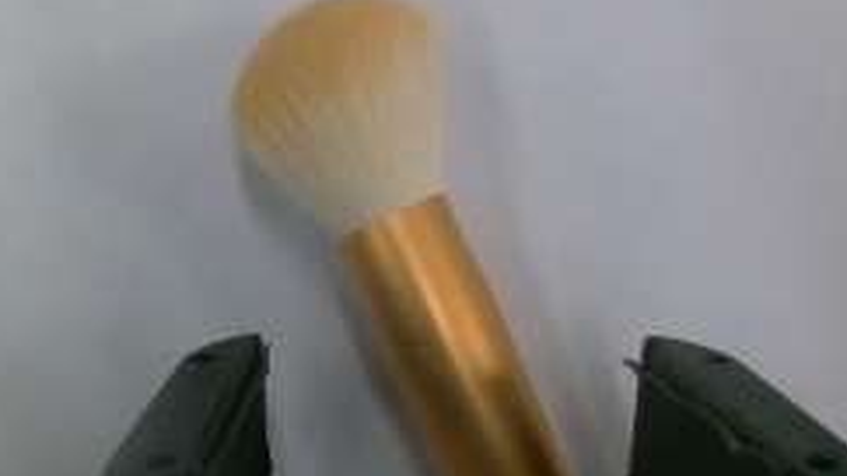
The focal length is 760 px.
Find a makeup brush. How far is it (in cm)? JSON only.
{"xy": [337, 110], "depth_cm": 9.3}
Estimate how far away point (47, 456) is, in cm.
11.8
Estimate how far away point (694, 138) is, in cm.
11.9
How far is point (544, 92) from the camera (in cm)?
11.8
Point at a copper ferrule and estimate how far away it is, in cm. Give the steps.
Position in the image: (428, 299)
Opposite edges: (405, 394), (511, 348)
Size in pixels = √((511 - 405)² + (394 - 348)²) = 116 px
True size ≈ 1.6 cm
Depth = focal length × true size / size in pixels = 760 × 1.6 / 116 = 10.5 cm
